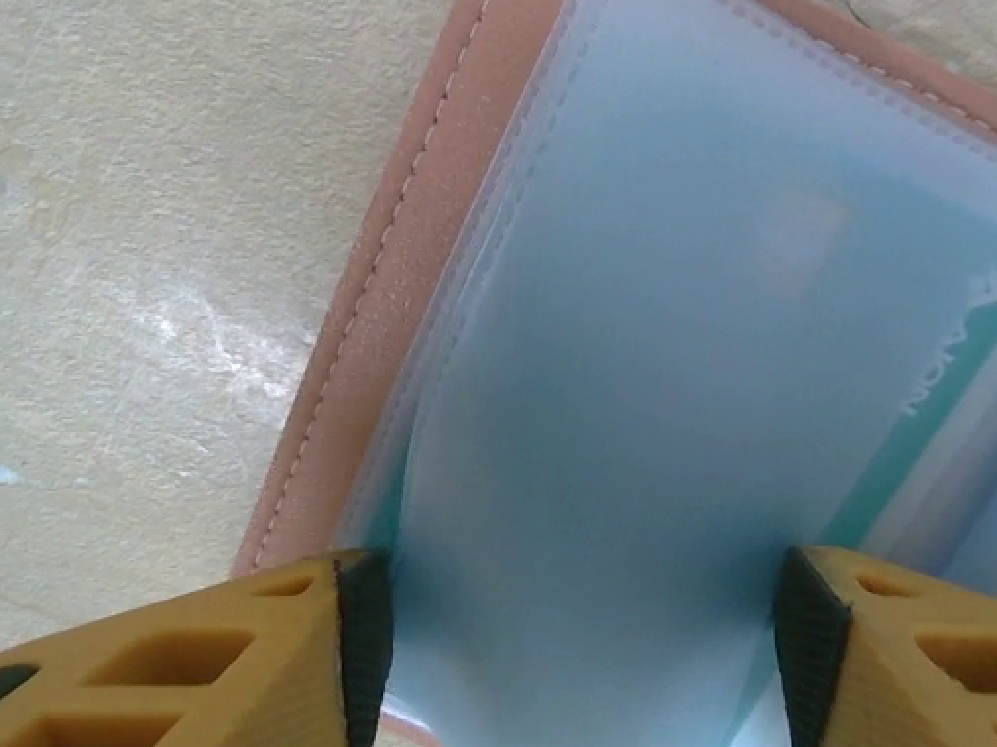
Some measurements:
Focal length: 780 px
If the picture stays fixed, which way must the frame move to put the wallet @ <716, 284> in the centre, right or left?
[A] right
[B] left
A
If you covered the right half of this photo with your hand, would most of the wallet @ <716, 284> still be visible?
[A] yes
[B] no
B
